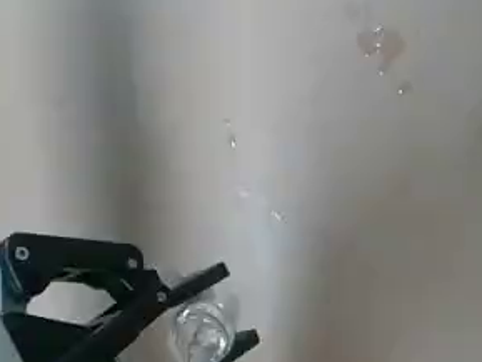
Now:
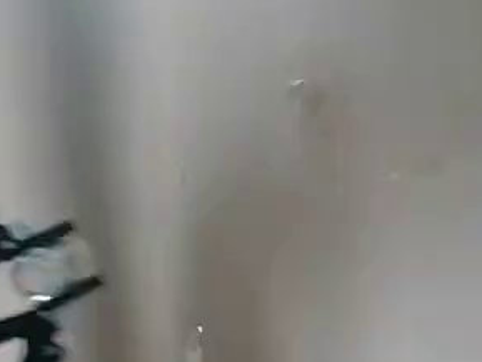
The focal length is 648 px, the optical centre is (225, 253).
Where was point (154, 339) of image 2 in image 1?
hidden
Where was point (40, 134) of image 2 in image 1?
[71, 85]
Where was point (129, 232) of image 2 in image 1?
[165, 197]
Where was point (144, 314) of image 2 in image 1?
hidden
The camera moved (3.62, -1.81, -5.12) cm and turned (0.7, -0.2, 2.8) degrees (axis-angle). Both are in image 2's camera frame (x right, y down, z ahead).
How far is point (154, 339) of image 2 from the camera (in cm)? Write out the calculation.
Match in image 1: hidden, so can't triangulate
Depth by eye ≈ 56.7 cm
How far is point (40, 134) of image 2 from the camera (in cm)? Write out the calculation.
Match in image 1: (71, 85)
Lens distortion: small
Corrected for the turn = (71, 85) rotated by (-0.7, 0.2, -2.8) degrees = (66, 101)
Disparity in y = 101 - 134 = -33 px
Pixels from centre = 101 - 253 = -152 px
Depth = (focal length × move down - pixels from centre × move ahead) / disparity = (648 × (-1.81) - (-152) × (-5.12)) / (-33) = (-1172.88 - 778.24) / (-33) = -1951.12 / (-33) = 59.1 cm
